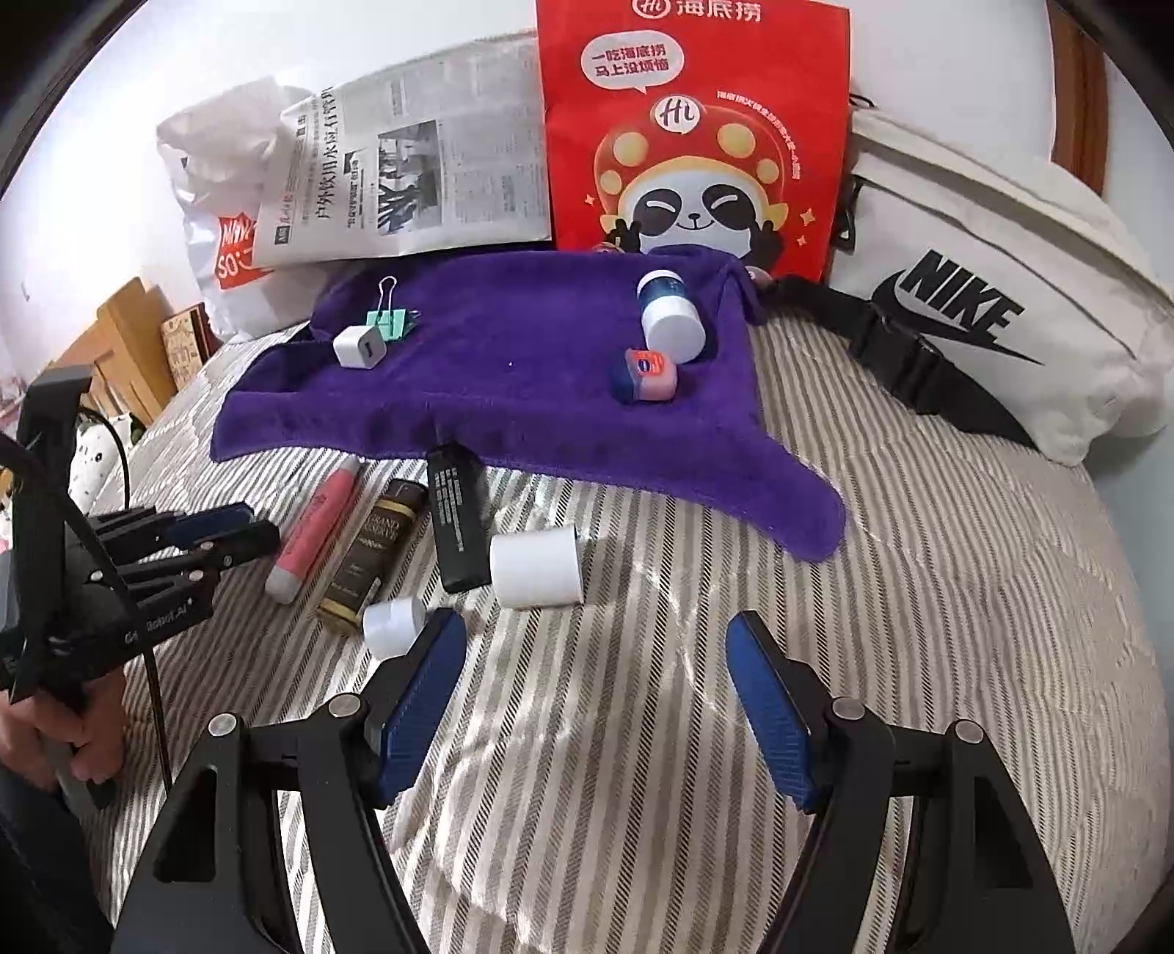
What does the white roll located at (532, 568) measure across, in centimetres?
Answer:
3.1 centimeters
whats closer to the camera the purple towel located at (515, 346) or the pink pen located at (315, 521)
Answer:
the pink pen
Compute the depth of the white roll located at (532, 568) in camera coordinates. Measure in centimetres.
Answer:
15.5 centimeters
